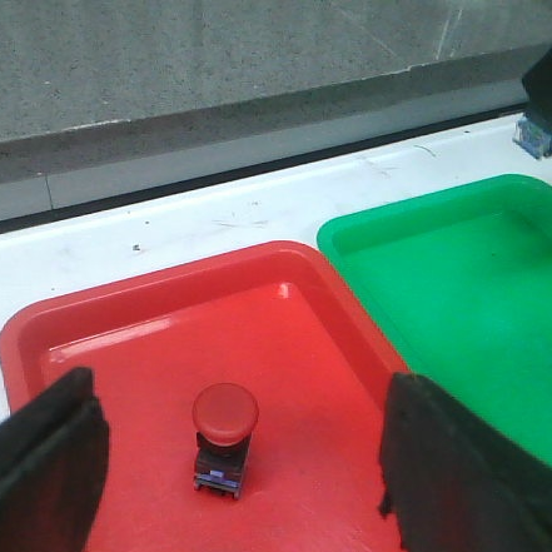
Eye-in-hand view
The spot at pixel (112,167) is 4 cm above the table.
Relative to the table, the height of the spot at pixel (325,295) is 2 cm.
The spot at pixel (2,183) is 5 cm above the table.
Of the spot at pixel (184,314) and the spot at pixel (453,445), the spot at pixel (184,314) is lower.
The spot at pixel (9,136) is 9 cm above the table.
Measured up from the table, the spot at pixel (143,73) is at 10 cm.
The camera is 37 cm above the table.
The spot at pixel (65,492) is 28 cm above the table.
